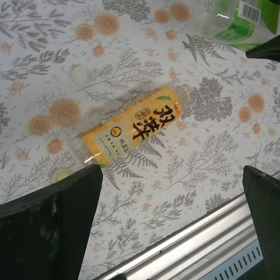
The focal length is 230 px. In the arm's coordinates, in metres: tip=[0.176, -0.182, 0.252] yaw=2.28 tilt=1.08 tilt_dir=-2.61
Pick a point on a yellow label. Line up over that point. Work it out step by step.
Yellow label: at (131, 131)
Going straight down, the gripper lands at: (125, 176)
Offset right in the image ~ -0.003 m
Offset up in the image ~ 0.062 m
Image right, in the arm's axes = (cos(yaw), sin(yaw)) = (cos(2.28), sin(2.28)) = (-0.651, 0.759)
Image up, in the arm's axes = (-sin(yaw), cos(yaw)) = (-0.759, -0.651)
Move = offset right * image right + offset up * image up = -0.003 * (-0.651, 0.759) + 0.062 * (-0.759, -0.651) = (-0.045, -0.043) m
Target = tip + move = (0.176, -0.182) + (-0.045, -0.043) = (0.131, -0.225) m
Length of the move = sqrt((-0.045)**2 + (-0.043)**2) = 0.062 m
Lined up already (within 0.02 m)? 0.062 >= 0.02, so no
